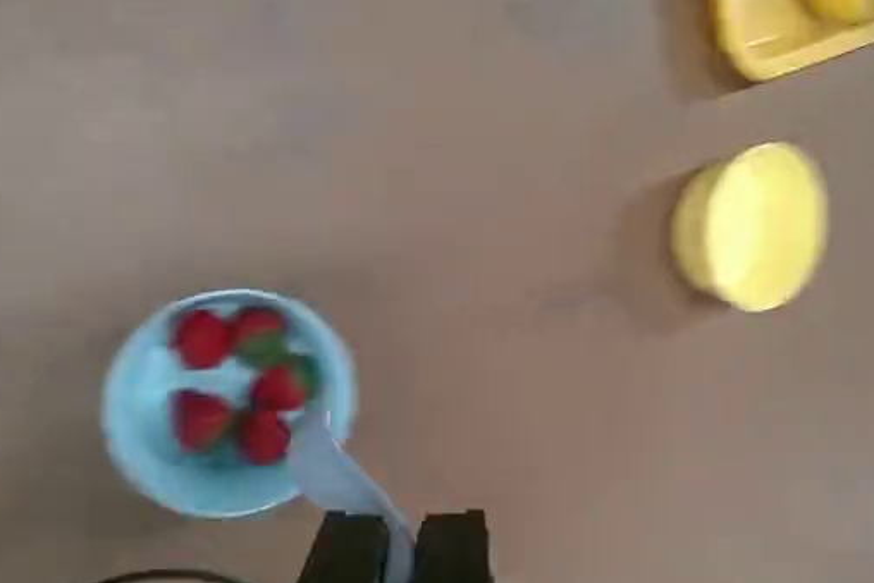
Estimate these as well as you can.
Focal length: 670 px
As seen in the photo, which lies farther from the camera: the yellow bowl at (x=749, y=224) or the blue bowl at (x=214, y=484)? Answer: Farther: the yellow bowl
